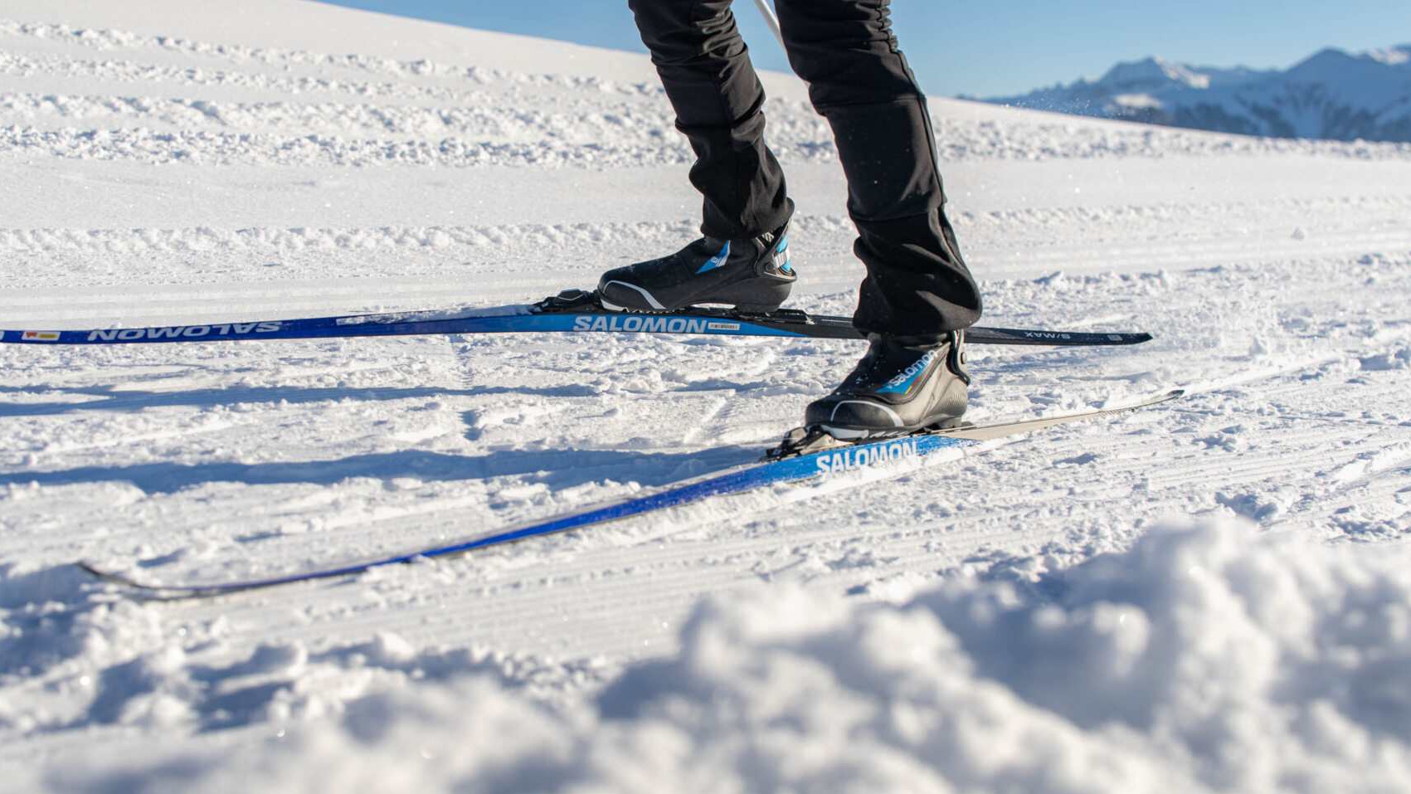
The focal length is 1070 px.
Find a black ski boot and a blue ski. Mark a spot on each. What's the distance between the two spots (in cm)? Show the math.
Black ski boot: pixel (705, 278), depth ≈ 161.7 cm
Blue ski: pixel (498, 319), depth ≈ 152.6 cm
Offset in the image plane ≈ 31.1 cm
Depth offset = 161.7 − 152.6 = 9.1 cm
Distance = √(offset in the image plane² + depth offset²) = √(31.1² + 9.1²) = 32.4 cm
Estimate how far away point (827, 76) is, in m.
1.224
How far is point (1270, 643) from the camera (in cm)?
84.1
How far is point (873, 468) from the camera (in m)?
1.239
